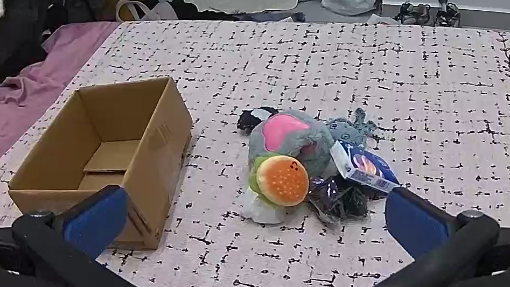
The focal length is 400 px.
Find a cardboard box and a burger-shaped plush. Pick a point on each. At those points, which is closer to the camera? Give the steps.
Cardboard box: pixel (125, 134), depth ≈ 55.7 cm
Burger-shaped plush: pixel (277, 178), depth ≈ 38.2 cm
Comparison: 38.2 < 55.7
Closer to the camera: burger-shaped plush
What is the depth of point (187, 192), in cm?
45.9
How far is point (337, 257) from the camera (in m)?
0.369
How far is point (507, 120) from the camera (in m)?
0.466
